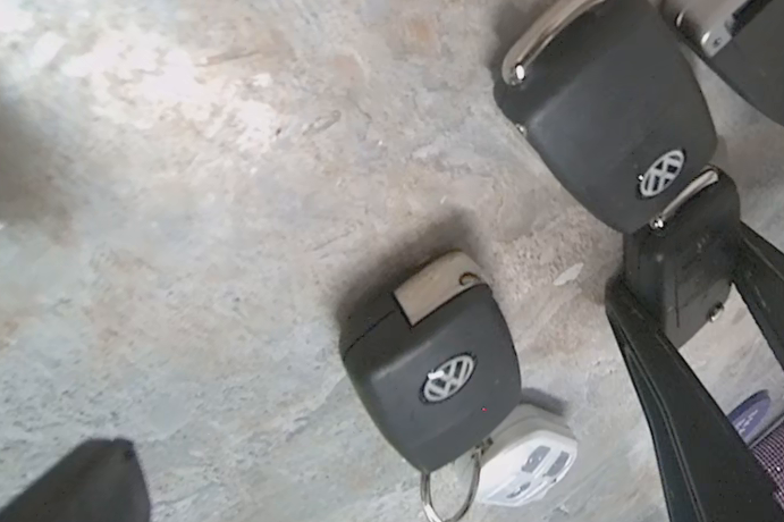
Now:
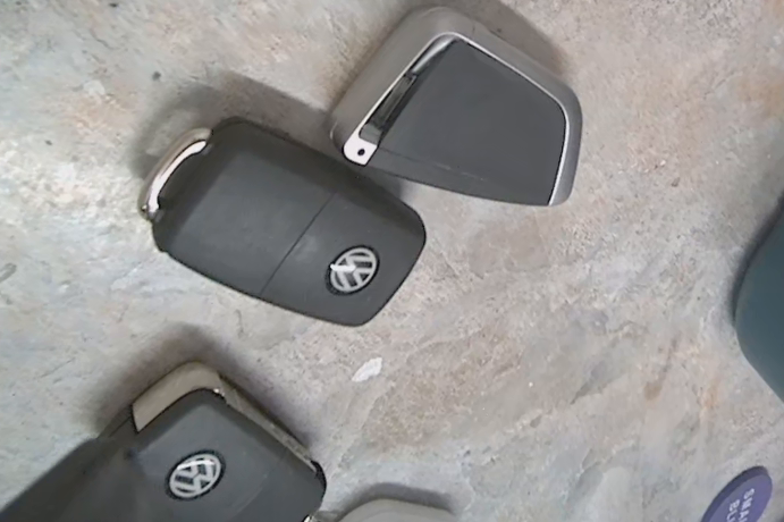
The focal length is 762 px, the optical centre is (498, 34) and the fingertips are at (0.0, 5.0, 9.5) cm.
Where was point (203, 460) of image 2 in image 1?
[461, 363]
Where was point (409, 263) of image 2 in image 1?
[695, 173]
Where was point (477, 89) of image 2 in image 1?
out of view
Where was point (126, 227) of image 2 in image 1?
[457, 87]
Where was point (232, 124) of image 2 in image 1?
out of view
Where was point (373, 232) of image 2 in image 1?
[697, 135]
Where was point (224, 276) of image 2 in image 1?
[556, 162]
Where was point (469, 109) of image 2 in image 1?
out of view
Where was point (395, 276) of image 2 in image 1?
[681, 185]
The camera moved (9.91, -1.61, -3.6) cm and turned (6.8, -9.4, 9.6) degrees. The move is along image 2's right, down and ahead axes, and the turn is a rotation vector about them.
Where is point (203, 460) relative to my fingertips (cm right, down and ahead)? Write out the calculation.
Same point in image 1: (461, 363)
Lens distortion: small
Corrected for the turn = (461, 363) rotated by (-6.8, 9.4, -9.6) degrees = (655, 472)
Parallax in x = 655 - 203 = 452 px
Pixels from centre = 655 - 498 = 157 px
Depth = (focal length · move right - pixels from centre · move ahead) / parallax = (762 · 9.91 - 157 · (-3.6)) / 452 = (7551.42 - (-565.2)) / 452 = 8116.62 / 452 = 18.0 cm
Right of the camera ≈ -6.9 cm
Down from the camera ≈ 9.4 cm
From the fingertips = (right, down, depth) - fingertips = (-6.9, 9.4, 18.0) - (0.0, 5.0, 9.5) = (-6.9, 4.4, 8.5) cm
Between the fingers? no
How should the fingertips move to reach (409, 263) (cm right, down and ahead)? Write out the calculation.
Same point in image 1: (695, 173)
Lens distortion: small
Corrected for the turn = (695, 173) rotated by (-6.8, 9.4, -9.6) degrees = (874, 231)
Parallax in x = 874 - 409 = 465 px
Pixels from centre = 874 - 498 = 376 px
Depth = (focal length · move right - pixels from centre · move ahead) / parallax = (762 · 9.91 - 376 · (-3.6)) / 465 = (7551.42 - (-1353.6)) / 465 = 8905.02 / 465 = 19.2 cm
Right of the camera ≈ -2.2 cm
Down from the camera ≈ 5.4 cm
From the fingertips = (right, down, depth) - fingertips = (-2.2, 5.4, 19.2) - (0.0, 5.0, 9.5) = (-2.2, 0.4, 9.7) cm
Between the fingers? no
